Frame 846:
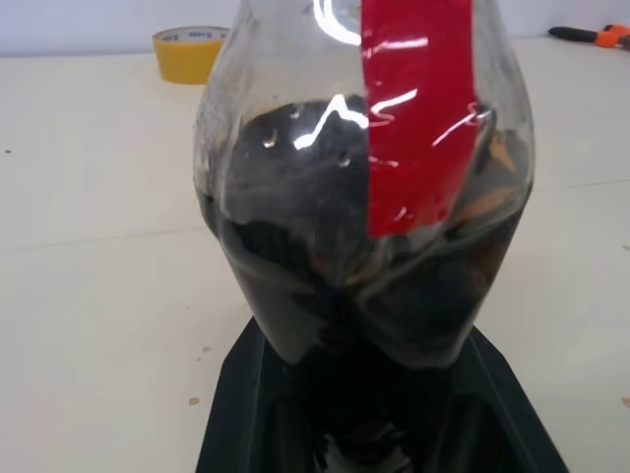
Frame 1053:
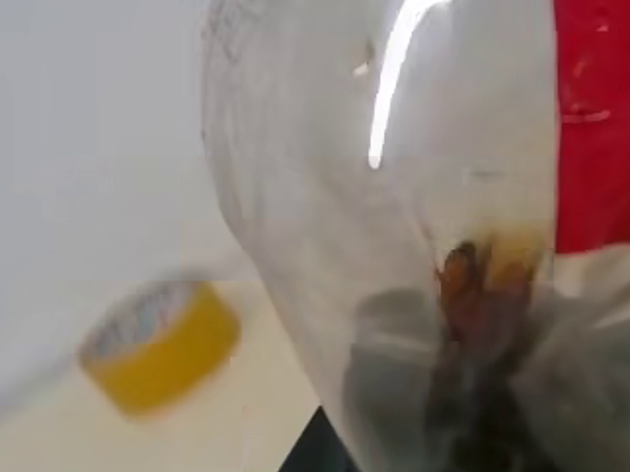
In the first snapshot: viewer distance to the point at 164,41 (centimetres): 41.3
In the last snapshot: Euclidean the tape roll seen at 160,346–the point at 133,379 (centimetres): 2.3
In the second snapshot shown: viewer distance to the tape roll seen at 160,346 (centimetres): 43.9
